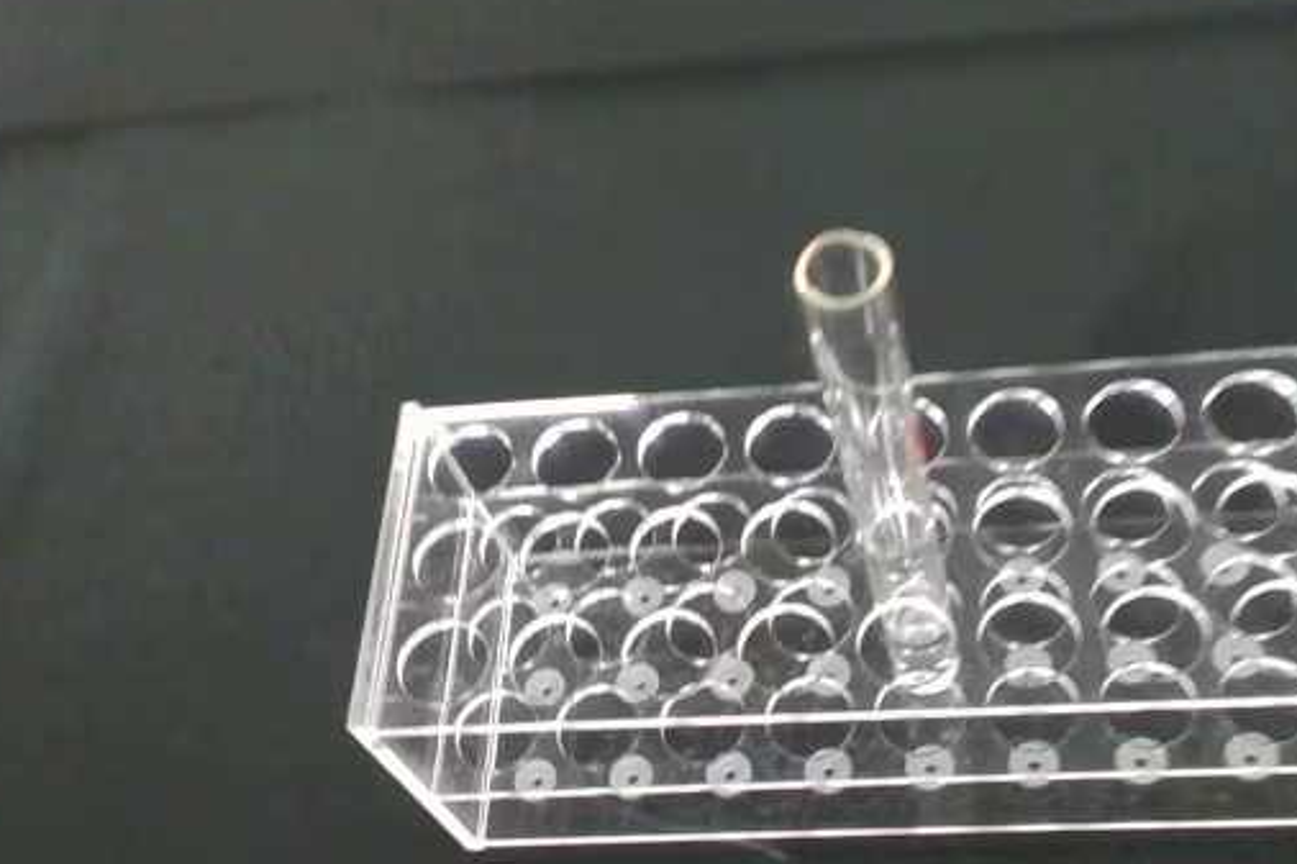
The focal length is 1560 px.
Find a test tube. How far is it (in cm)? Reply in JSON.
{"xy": [847, 270], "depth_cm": 26.2}
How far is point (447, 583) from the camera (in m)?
0.342
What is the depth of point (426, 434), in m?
0.352
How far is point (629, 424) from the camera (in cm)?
34.7
